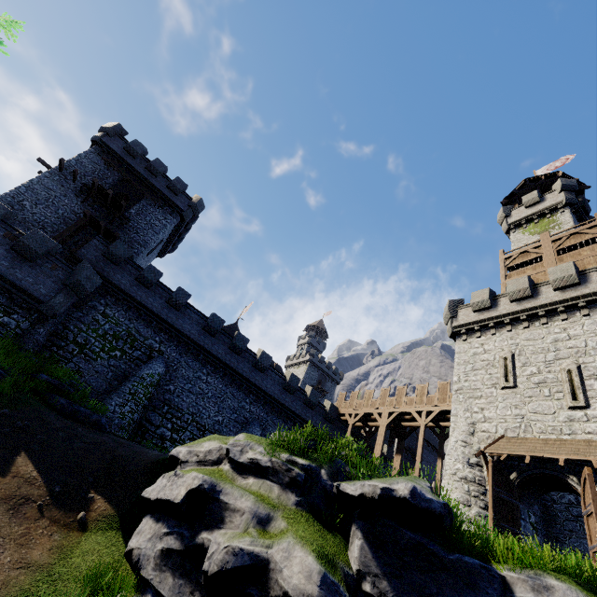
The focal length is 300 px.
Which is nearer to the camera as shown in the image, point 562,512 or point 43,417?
point 43,417

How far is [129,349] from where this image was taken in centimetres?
2348

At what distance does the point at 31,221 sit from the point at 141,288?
9753mm

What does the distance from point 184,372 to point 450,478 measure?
20542 millimetres

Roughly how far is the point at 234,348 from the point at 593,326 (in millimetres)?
25434

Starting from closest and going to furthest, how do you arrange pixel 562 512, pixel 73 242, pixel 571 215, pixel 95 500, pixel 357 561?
pixel 357 561, pixel 95 500, pixel 562 512, pixel 73 242, pixel 571 215

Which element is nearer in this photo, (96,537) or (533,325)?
(96,537)

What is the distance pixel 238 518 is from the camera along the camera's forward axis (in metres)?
7.86

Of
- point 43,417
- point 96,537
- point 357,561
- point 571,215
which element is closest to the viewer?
point 357,561

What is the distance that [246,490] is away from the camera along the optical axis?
8508 millimetres

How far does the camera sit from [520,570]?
7121 mm

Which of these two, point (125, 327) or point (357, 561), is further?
point (125, 327)

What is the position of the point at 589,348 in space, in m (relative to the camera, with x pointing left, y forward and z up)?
(-15.86, 16.30, -2.72)

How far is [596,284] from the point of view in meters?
17.8

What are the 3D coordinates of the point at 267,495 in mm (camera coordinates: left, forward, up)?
(898, 8578, -5670)

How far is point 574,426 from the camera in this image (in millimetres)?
14602

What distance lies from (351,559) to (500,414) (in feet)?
47.6

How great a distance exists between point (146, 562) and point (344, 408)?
26.4 meters

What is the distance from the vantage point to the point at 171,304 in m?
25.8

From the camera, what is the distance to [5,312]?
58.1 feet

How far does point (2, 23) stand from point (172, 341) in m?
24.6

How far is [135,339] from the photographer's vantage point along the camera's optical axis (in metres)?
24.0

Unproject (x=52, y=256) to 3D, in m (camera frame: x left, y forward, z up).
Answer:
(16.19, 19.66, 2.79)
